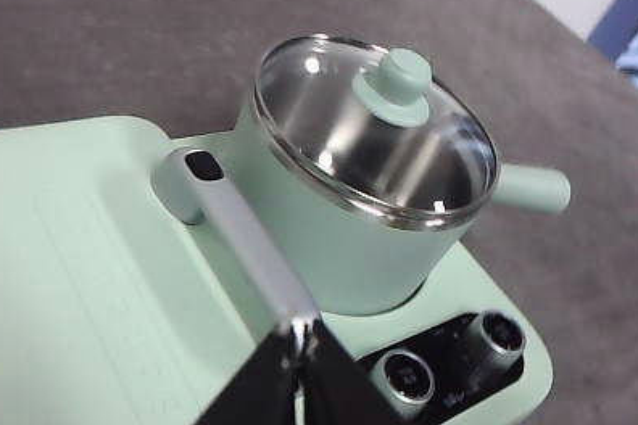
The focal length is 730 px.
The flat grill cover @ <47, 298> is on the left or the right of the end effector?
left
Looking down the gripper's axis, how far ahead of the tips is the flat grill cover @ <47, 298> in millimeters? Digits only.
186
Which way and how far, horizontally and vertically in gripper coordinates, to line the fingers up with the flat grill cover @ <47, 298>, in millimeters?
left by 115, down by 100
